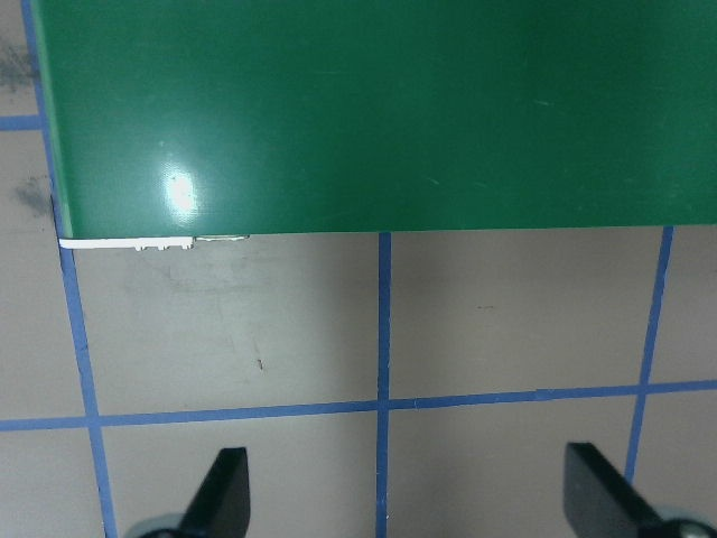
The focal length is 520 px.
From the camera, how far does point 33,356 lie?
1.337ft

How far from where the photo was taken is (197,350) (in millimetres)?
421

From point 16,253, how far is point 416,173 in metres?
0.302

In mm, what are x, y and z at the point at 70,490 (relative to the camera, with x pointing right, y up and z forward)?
(-251, -190, 441)

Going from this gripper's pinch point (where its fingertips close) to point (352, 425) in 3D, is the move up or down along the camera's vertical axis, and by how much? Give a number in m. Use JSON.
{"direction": "down", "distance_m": 0.079}

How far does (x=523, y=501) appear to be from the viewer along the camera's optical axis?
0.494m

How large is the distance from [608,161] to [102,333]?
1.295ft

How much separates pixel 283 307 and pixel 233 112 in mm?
166

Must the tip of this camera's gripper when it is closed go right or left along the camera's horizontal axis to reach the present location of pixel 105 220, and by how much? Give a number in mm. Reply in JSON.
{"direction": "left", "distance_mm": 171}

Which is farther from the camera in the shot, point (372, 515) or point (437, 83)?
point (372, 515)

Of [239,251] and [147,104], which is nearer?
[147,104]

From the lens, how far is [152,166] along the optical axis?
315 mm

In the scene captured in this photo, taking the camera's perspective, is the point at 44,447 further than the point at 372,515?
No

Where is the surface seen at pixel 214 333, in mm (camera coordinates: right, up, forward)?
(-120, -53, 419)

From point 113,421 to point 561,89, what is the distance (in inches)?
16.70

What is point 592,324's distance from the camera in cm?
45.4

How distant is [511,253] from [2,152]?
390 millimetres

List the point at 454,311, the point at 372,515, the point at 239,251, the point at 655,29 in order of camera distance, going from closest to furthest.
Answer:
1. the point at 655,29
2. the point at 239,251
3. the point at 454,311
4. the point at 372,515

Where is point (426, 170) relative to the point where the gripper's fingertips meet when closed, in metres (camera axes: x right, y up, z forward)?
(0.029, 0.121, 0.173)

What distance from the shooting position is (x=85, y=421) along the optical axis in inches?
16.79

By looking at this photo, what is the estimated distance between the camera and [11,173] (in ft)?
1.217

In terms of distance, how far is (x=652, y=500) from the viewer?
51.1cm

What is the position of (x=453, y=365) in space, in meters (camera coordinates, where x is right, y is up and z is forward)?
(0.078, -0.085, 0.450)

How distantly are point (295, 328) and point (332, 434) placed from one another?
4.09 inches

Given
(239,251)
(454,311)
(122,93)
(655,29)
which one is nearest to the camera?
(122,93)

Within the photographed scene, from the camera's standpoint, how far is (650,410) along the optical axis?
48.3 centimetres

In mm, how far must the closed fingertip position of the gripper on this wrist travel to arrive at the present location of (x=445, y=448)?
333
